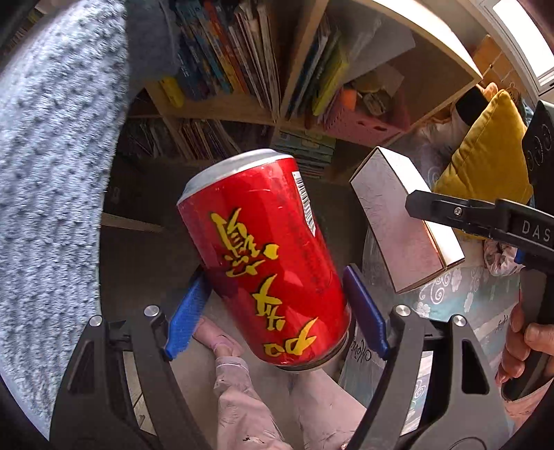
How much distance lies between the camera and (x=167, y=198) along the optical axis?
2.360 feet

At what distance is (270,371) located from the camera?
2.273 ft

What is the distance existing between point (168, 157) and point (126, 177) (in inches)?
7.16

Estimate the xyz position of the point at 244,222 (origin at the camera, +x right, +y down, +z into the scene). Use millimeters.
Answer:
(-12, 2, 75)

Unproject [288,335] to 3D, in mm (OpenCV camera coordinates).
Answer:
(5, 50, 81)

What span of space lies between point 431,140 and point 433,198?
1.575 feet

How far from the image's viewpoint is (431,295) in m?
0.400

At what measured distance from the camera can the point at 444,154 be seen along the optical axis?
0.409 m

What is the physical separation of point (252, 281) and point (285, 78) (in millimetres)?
381

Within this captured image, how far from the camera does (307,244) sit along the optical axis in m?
0.084

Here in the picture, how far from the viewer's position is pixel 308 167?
72.4 cm

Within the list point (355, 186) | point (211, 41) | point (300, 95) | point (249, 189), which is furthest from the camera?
point (300, 95)

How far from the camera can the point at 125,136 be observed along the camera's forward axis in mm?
522

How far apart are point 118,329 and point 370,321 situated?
0.102m

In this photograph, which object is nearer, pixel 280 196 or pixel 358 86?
pixel 280 196

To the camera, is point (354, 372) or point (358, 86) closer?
point (358, 86)

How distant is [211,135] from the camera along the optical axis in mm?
594

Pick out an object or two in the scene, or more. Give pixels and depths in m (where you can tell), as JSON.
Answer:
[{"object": "red drink can", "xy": [267, 256], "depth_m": 0.077}, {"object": "yellow cushion", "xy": [485, 163]}]
